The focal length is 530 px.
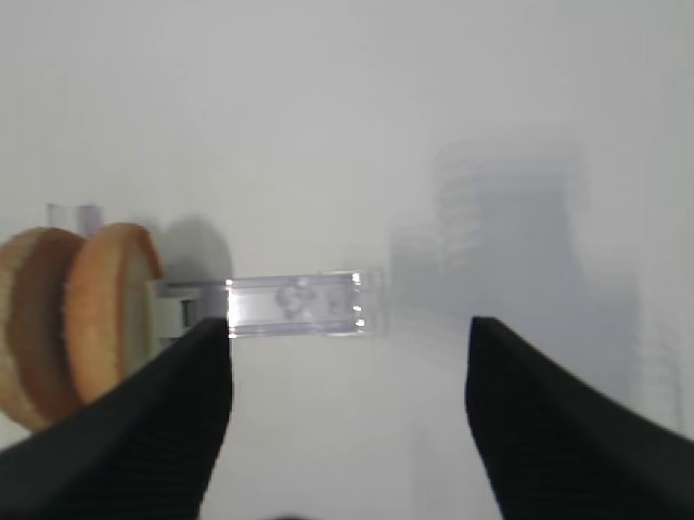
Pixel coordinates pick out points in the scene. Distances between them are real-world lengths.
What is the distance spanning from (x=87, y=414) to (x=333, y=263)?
0.235m

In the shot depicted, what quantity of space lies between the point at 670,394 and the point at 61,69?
40.2cm

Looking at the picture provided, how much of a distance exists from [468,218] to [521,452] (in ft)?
0.743

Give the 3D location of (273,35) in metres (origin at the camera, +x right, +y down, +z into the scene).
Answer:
(-0.045, -0.123, 0.314)

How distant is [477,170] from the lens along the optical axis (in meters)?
0.308

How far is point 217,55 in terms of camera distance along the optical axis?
0.315 meters

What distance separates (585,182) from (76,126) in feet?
0.986

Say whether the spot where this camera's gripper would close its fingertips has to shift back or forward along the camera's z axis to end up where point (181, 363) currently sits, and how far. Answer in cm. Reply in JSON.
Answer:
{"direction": "back", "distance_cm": 2.8}

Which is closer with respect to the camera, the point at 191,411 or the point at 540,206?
the point at 191,411

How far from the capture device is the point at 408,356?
12.17 inches

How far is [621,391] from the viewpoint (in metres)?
0.304

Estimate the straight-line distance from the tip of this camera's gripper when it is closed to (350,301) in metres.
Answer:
0.188

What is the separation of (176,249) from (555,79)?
0.795ft

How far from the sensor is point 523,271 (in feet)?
1.005

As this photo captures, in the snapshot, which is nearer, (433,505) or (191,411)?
(191,411)

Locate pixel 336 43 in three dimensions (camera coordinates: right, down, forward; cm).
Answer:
(-0.8, -11.7, 31.2)

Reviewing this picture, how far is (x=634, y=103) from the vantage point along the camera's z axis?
0.304 meters

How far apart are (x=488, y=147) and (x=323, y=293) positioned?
128 mm

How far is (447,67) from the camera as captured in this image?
30.9cm

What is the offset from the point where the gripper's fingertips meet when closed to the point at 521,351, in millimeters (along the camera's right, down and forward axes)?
(32, -5, -23)

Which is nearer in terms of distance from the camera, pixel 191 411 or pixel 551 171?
pixel 191 411

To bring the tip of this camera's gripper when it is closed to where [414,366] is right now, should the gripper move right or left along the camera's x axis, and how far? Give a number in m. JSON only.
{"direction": "right", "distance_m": 0.038}

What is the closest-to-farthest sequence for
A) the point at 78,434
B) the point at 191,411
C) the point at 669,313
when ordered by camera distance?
the point at 78,434 < the point at 191,411 < the point at 669,313

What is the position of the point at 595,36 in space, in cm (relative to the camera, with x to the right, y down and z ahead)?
(14.0, -11.8, 30.5)

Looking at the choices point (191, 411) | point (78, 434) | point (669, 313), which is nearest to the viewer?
point (78, 434)

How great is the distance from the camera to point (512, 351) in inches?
3.90

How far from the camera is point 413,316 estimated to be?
0.309m
